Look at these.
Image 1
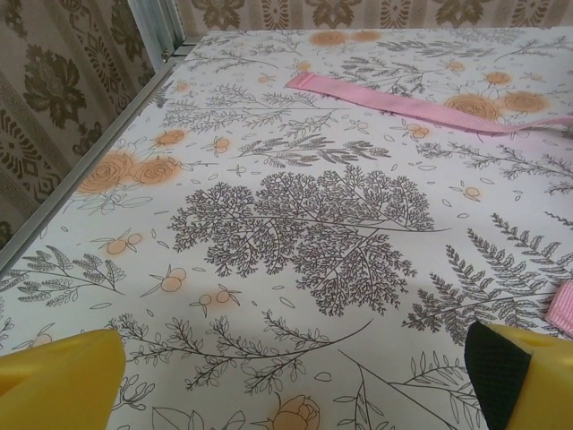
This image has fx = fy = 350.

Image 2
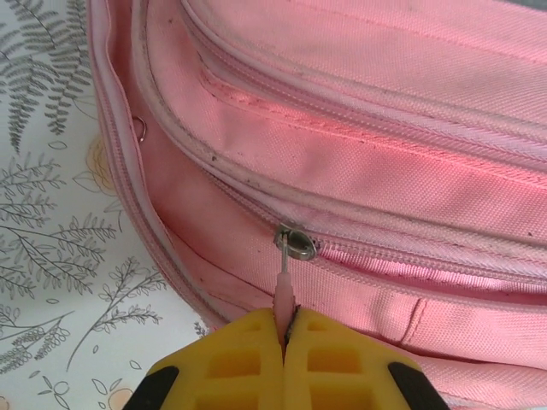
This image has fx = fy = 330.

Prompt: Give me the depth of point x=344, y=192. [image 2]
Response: 11.8 cm

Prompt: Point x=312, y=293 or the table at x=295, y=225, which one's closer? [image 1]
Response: point x=312, y=293

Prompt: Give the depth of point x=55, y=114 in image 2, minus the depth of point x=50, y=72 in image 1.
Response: -12.6 cm

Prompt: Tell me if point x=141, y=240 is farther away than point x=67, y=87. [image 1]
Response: no

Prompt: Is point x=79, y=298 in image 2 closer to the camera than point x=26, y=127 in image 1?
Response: yes

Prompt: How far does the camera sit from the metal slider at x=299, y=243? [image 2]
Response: 11.4 cm

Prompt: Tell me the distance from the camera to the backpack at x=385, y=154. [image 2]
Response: 12.5 cm

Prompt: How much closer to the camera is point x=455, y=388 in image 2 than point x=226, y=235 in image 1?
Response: 8.5 cm

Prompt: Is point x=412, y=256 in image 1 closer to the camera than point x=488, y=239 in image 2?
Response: no

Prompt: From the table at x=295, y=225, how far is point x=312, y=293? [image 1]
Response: 4.6 cm

